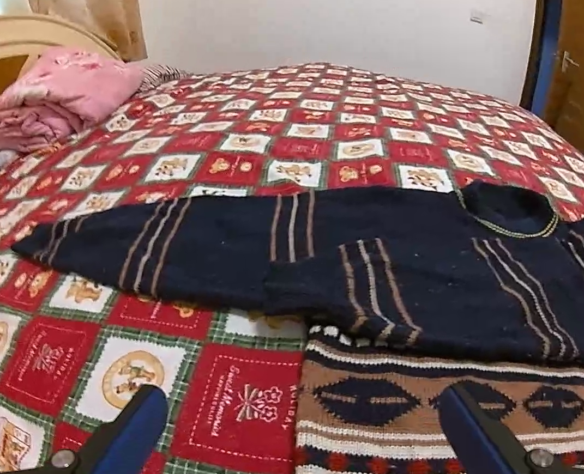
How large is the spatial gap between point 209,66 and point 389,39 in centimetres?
110.8

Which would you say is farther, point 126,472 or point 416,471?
point 416,471

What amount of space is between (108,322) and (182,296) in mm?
72

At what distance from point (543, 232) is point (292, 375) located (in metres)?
0.366

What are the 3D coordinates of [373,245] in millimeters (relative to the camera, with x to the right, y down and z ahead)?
(78, 7, 315)

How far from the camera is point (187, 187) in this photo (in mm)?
446

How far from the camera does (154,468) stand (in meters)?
0.159

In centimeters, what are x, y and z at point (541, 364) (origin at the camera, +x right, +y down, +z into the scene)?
(20.1, 9.3, 19.7)

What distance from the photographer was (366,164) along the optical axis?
48.2cm

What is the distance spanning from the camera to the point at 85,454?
60 mm

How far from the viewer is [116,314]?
0.849 ft

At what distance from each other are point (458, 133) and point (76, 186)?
0.756 m

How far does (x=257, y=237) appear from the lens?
339mm

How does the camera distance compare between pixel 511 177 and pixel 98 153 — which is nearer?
pixel 511 177

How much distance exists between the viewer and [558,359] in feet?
0.641

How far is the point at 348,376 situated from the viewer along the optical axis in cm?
20.5

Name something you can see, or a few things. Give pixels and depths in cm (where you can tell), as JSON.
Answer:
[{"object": "brown wooden door", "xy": [583, 30]}, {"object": "folded pink quilt", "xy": [54, 101], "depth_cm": 69.4}]
